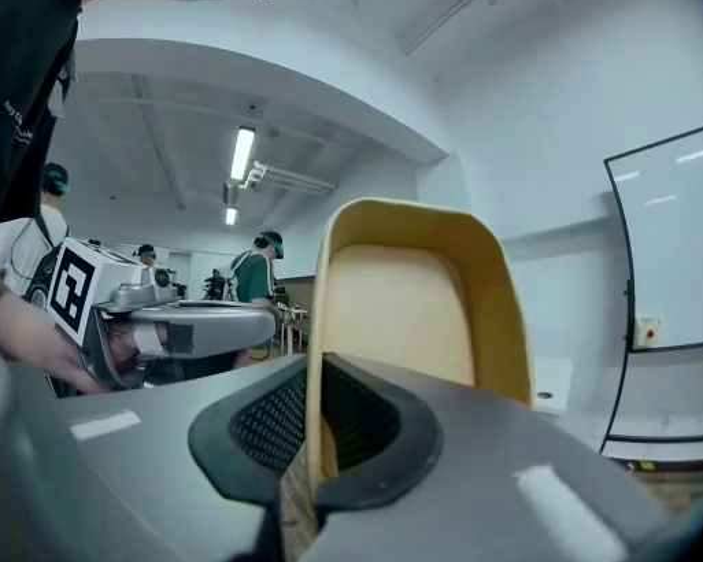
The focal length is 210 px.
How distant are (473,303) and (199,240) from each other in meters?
6.116

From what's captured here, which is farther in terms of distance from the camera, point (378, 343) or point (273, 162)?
point (273, 162)

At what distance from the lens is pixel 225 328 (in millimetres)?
116

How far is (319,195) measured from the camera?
11.430 ft

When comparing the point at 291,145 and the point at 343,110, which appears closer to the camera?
the point at 343,110

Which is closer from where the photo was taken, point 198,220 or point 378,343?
point 378,343

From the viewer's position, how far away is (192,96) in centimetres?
141.9

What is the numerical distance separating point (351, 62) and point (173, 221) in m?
5.762

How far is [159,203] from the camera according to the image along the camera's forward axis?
3.830m

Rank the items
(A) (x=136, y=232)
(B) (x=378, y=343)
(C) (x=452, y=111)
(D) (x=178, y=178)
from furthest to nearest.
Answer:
1. (A) (x=136, y=232)
2. (D) (x=178, y=178)
3. (C) (x=452, y=111)
4. (B) (x=378, y=343)

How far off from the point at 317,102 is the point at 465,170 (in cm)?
106.8

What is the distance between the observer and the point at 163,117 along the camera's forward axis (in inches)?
62.08

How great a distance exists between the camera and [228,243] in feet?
16.298

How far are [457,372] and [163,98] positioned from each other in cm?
339.3

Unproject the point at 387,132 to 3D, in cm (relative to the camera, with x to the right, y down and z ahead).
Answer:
(25.1, -91.3, 109.6)

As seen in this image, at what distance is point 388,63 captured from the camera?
103.4cm

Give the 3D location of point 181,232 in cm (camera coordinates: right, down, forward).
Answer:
(-447.4, -118.7, 425.0)

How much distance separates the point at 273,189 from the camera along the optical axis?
11.928ft

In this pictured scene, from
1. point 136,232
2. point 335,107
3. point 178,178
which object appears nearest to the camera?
point 335,107

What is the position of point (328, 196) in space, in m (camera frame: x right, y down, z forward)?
(-0.367, -1.401, 3.228)

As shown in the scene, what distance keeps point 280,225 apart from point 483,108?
494.0 centimetres

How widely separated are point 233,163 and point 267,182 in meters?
0.639

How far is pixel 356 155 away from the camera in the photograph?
8.479ft
